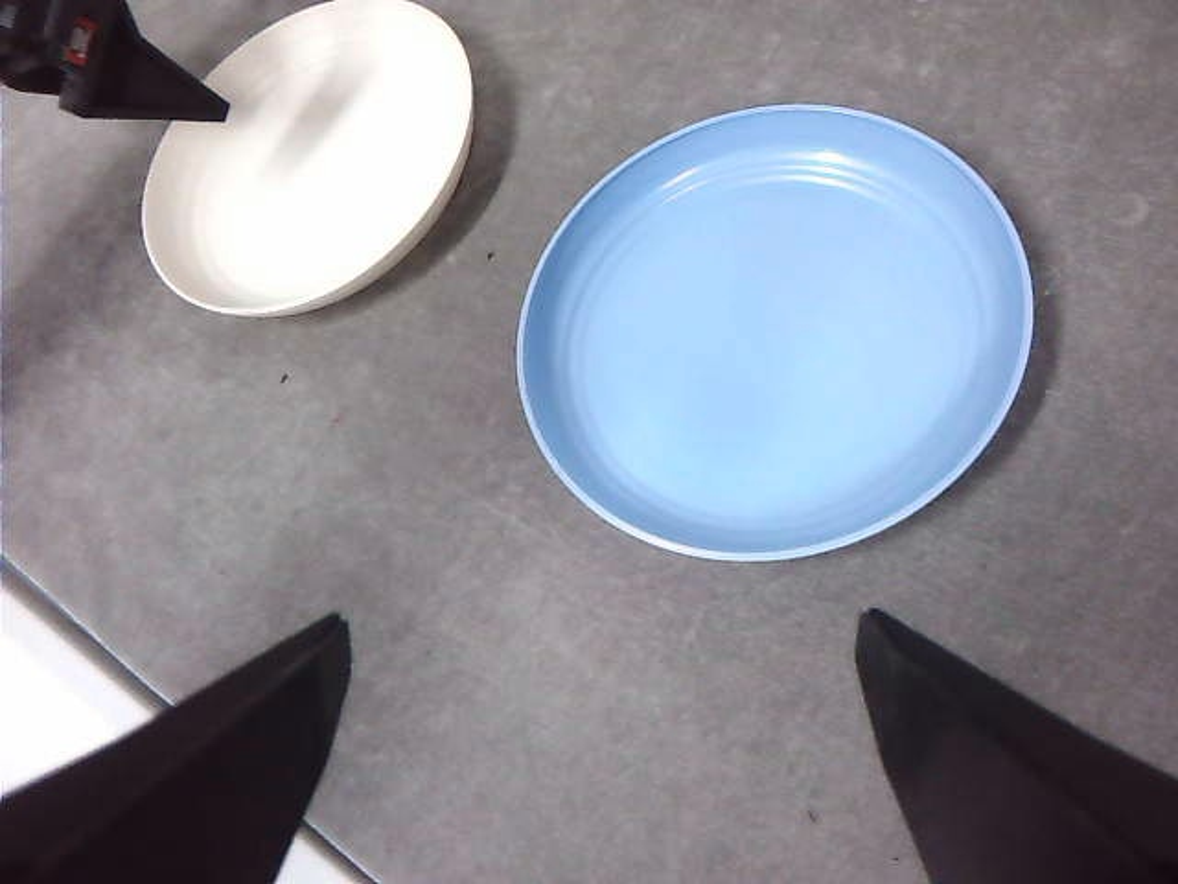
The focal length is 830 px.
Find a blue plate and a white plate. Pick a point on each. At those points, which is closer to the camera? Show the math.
Blue plate: pixel (775, 326), depth ≈ 34.5 cm
White plate: pixel (284, 207), depth ≈ 45.6 cm
Depths: 34.5 < 45.6
Closer: blue plate
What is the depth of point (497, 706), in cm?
32.9
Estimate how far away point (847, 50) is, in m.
0.390
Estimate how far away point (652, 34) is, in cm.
42.9
